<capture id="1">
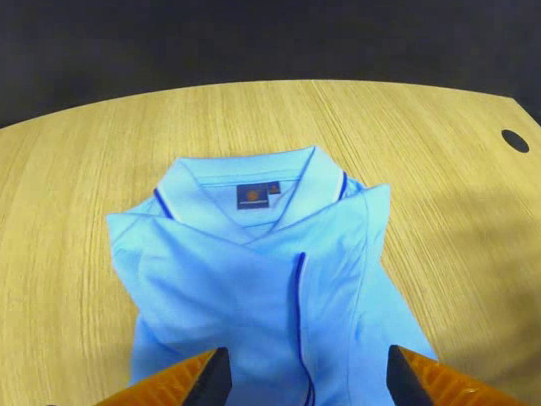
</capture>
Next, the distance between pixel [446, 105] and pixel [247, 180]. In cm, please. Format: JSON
{"value_cm": 34.9}

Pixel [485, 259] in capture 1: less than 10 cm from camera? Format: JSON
{"value": false}

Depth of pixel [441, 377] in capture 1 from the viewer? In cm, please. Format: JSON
{"value_cm": 9.9}

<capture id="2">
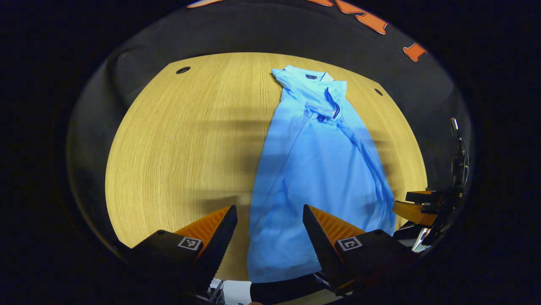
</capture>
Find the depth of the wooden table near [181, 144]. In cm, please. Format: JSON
{"value_cm": 22.0}

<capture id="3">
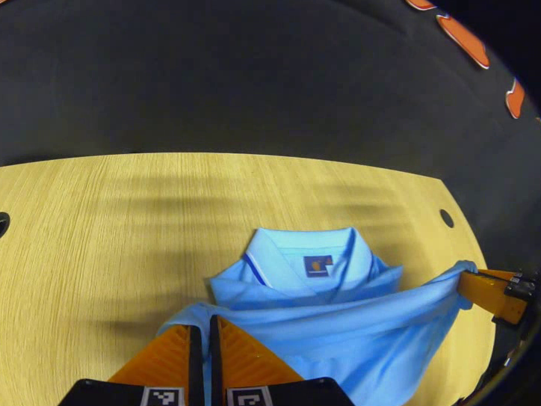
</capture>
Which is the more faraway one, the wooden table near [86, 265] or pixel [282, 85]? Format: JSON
{"value": "pixel [282, 85]"}

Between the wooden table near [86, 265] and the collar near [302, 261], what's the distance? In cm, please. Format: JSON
{"value_cm": 24.0}

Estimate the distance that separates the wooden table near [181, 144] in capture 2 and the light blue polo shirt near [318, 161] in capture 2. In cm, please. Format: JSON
{"value_cm": 25.8}

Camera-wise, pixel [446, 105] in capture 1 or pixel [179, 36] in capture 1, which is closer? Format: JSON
{"value": "pixel [179, 36] in capture 1"}

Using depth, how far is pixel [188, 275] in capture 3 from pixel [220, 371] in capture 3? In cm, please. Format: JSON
{"value_cm": 15.6}

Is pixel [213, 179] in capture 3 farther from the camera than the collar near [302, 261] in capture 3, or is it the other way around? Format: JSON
{"value": "pixel [213, 179] in capture 3"}

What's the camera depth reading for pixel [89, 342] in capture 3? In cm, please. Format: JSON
{"value_cm": 13.4}

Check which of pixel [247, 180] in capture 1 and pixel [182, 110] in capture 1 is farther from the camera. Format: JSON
{"value": "pixel [182, 110] in capture 1"}

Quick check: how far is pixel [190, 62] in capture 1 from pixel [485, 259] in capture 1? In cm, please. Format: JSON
{"value_cm": 44.1}

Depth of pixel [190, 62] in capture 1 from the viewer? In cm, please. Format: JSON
{"value_cm": 37.7}

